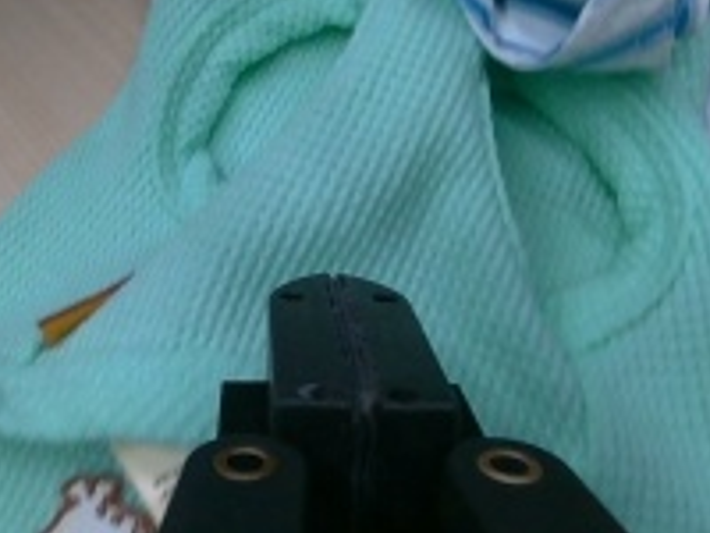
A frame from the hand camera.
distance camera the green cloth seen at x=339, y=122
138 millimetres.
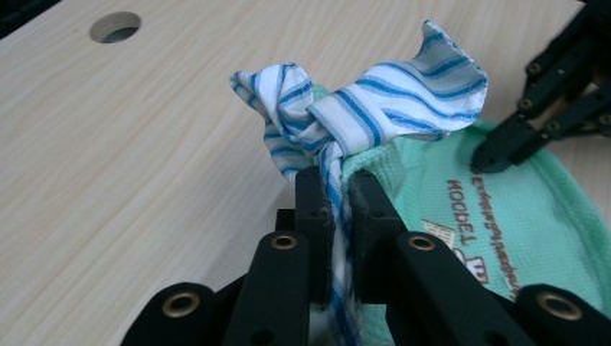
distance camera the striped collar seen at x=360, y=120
102 millimetres.
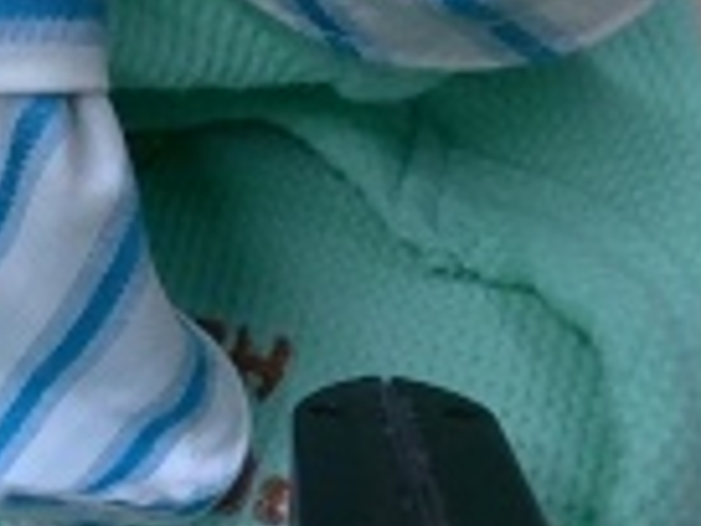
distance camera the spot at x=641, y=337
118 millimetres.
